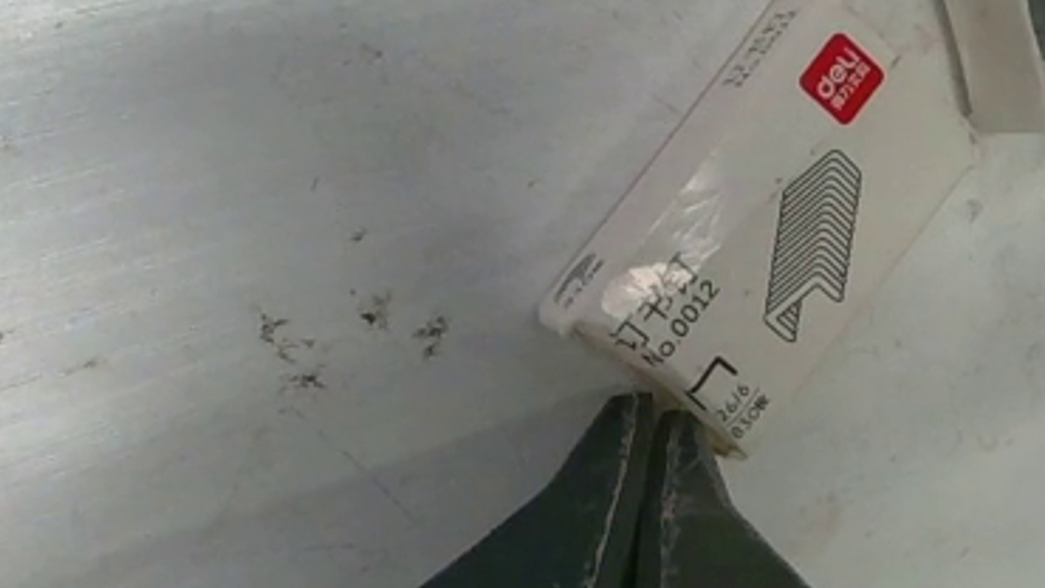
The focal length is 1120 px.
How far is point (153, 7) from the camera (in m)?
0.12
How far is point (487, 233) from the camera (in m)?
0.14
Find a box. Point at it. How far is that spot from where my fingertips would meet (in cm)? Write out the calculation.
Where the fingertips would meet: pixel (654, 432), depth ~ 14.9 cm
Box: pixel (820, 151), depth ~ 13.8 cm
Ahead = object depth - fingertip depth = 13.8 - 14.9 = -1.1 cm
Right of the fingertips ~ 2.1 cm
Down from the fingertips ~ -3.6 cm
Distance = sqrt(ahead**2 + right**2 + down**2) = sqrt((-1.1)**2 + 2.1**2 + (-3.6)**2) = 4.3 cm
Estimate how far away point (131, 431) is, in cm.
12.7
